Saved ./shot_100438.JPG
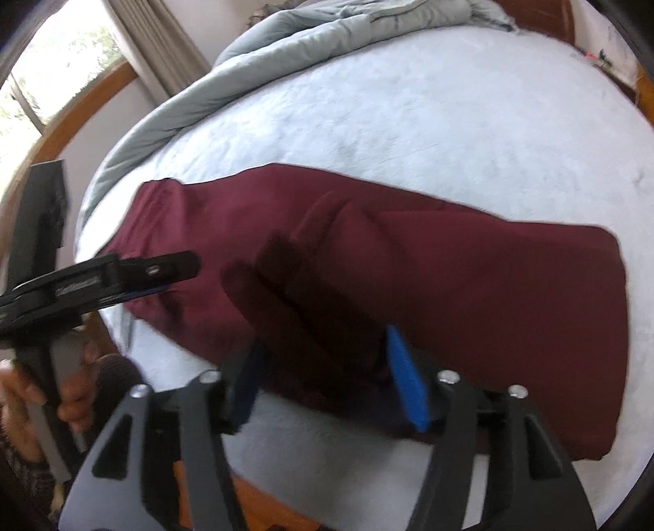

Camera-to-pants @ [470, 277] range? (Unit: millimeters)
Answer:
149
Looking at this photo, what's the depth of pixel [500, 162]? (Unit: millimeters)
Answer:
210
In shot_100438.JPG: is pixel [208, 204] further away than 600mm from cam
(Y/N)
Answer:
N.
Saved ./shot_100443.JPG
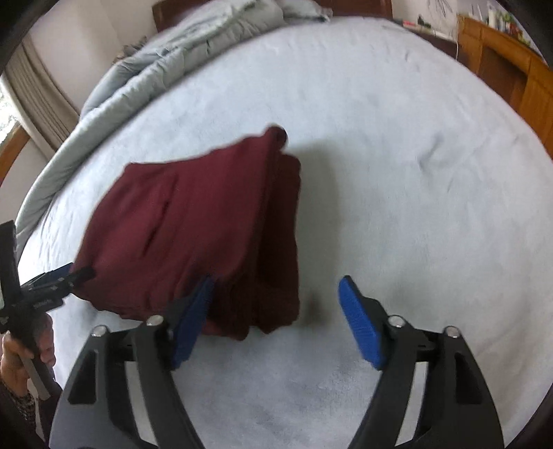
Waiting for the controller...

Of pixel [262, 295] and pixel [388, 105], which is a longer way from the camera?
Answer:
pixel [388, 105]
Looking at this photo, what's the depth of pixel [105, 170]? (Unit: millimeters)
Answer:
401
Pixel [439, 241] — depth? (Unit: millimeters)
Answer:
149
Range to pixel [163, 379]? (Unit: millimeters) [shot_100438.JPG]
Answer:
202
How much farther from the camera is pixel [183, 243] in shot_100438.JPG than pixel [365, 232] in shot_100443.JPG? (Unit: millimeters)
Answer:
91
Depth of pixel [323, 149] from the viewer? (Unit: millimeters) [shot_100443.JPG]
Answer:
241
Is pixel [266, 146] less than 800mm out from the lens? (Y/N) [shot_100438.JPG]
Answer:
Y.
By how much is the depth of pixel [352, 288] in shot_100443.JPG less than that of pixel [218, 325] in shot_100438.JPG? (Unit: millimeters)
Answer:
91
